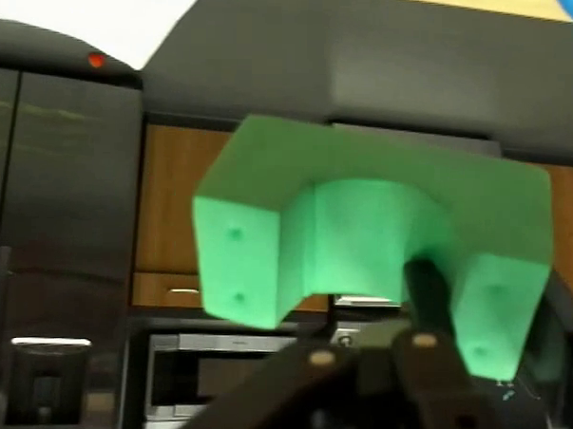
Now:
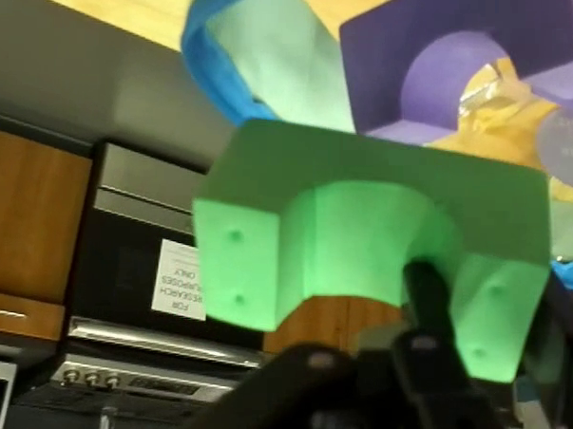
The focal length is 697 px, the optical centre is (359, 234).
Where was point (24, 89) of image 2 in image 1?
[253, 91]
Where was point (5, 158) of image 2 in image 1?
hidden
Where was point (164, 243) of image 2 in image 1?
hidden
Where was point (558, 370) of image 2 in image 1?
on the gripper
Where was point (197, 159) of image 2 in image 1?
[415, 121]
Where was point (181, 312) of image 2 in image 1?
hidden
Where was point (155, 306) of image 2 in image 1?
hidden
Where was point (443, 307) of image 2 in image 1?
on the gripper
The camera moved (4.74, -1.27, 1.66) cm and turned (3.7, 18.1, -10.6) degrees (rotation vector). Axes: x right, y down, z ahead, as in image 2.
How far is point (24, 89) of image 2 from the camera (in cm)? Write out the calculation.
Match in image 1: (253, 91)
Lens distortion: small
Corrected for the turn = (253, 91) rotated by (-3.7, -18.1, 10.6) degrees = (40, 86)
Parallax in x = 40 - 24 = 16 px
Pixels from centre = 40 - 359 = -319 px
Depth = (focal length * move right - pixels from centre * move ahead) / parallax = (697 * 4.74 - (-319) * 1.66) / 16 = (3303.78 - (-529.54)) / 16 = 3833.32 / 16 = 239.6 cm
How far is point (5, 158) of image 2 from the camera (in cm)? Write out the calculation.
Match in image 1: hidden, so can't triangulate
Depth by eye ~ 246.6 cm
